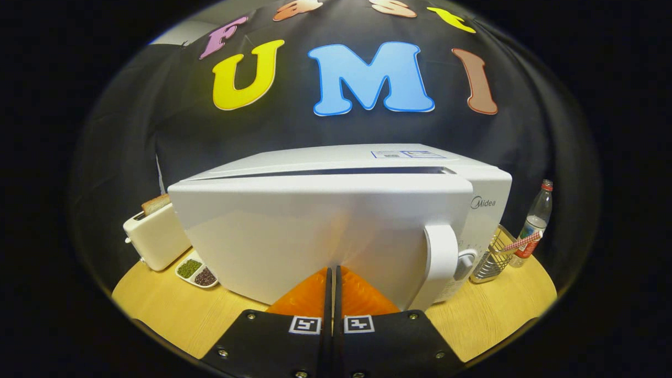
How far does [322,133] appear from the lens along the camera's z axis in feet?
1.626

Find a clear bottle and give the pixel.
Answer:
[535, 223]

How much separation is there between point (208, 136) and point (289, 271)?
0.643 metres

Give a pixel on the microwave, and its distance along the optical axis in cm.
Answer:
(364, 212), 11.5 cm

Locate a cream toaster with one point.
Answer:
[153,237]

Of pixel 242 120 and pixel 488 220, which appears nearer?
pixel 488 220

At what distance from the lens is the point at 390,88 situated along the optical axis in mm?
415

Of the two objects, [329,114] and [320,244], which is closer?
[320,244]

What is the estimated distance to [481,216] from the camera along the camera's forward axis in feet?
0.396

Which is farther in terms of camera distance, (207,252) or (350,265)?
(207,252)

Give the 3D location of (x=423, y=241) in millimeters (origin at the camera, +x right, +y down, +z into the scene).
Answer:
(65, 44, 117)

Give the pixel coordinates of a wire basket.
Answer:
[493,259]

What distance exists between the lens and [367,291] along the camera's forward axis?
0.321ft

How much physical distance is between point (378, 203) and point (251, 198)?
0.093 meters

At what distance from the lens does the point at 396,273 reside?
0.432 ft

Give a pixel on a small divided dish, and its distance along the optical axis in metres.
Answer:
(196, 272), 0.274 metres

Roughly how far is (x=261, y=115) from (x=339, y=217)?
52.8 centimetres

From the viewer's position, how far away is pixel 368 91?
0.430 metres

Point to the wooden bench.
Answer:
(491,317)

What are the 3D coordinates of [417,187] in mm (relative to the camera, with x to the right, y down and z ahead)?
(51, -2, 105)

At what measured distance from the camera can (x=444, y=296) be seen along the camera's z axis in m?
0.178

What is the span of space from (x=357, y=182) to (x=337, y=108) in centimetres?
43.5

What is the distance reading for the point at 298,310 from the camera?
0.076 meters
